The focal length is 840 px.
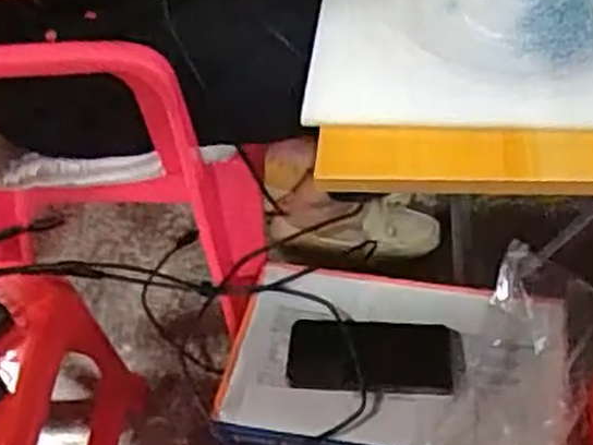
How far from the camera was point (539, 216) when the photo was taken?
1197 mm

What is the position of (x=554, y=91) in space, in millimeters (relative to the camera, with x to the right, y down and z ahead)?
(203, -103, 647)

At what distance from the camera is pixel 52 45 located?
0.743 m

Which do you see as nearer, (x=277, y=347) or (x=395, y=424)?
(x=395, y=424)

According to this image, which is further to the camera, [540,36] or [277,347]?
[277,347]

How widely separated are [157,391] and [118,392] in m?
0.048

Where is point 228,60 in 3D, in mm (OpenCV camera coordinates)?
(-66, -157, 812)

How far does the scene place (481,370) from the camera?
85.0 centimetres

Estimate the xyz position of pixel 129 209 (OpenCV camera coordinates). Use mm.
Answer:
(-251, -20, 1299)

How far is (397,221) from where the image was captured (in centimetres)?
117.3

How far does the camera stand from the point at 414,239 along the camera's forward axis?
1182 mm

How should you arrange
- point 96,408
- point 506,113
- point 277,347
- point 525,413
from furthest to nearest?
point 96,408 → point 277,347 → point 525,413 → point 506,113

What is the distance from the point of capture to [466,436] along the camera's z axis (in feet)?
2.614

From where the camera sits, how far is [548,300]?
0.894 m

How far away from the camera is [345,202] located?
1.117 metres

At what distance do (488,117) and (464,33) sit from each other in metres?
0.108

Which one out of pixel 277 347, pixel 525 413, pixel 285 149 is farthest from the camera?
pixel 285 149

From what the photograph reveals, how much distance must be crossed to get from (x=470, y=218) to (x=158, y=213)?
465mm

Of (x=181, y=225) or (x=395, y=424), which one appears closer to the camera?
(x=395, y=424)

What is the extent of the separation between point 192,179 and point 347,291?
20.7 centimetres

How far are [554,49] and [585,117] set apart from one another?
81 millimetres

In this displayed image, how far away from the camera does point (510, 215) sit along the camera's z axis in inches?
47.60

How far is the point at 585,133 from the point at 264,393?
0.409 metres
